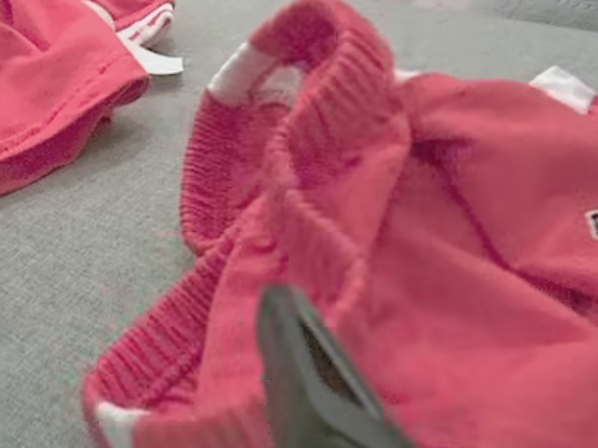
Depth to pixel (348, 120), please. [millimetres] Pixel (348, 120) sits about 201 millimetres away.
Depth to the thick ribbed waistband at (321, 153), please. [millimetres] The thick ribbed waistband at (321, 153) sits about 200 millimetres away.
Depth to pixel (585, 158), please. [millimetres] Pixel (585, 158) sits about 228 millimetres away.
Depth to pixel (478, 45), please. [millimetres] Pixel (478, 45) sits about 366 millimetres away.
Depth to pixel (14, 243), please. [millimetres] Pixel (14, 243) sits about 234 millimetres away.
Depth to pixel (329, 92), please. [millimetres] Pixel (329, 92) sits about 195 millimetres away.
